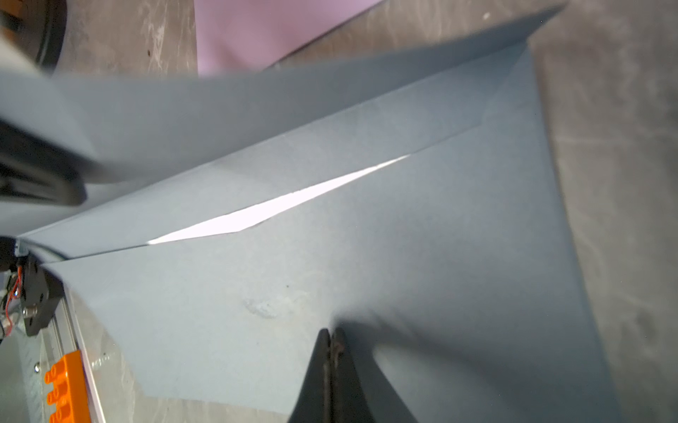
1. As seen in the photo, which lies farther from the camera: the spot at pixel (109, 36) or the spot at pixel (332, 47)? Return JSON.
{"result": "spot at pixel (109, 36)"}
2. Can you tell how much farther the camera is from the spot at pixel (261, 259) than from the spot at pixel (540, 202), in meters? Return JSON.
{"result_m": 0.042}
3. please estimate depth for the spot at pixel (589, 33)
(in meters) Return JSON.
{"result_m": 0.071}
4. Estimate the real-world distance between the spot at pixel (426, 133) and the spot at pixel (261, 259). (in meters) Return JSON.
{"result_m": 0.088}
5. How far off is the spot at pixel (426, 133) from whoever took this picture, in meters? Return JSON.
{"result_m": 0.084}
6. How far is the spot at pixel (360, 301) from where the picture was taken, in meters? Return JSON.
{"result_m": 0.096}
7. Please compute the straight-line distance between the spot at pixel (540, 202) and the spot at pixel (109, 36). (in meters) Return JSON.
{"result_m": 0.347}
